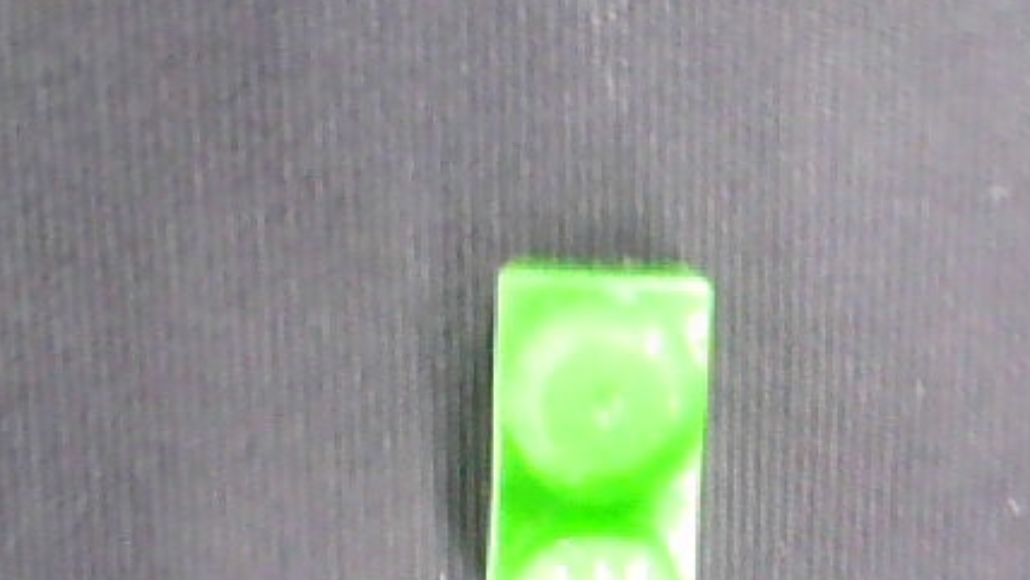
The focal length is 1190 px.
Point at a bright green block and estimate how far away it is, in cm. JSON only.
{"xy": [600, 364], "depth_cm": 15.2}
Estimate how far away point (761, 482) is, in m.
0.21
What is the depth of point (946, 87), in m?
0.19
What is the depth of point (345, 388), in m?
0.20
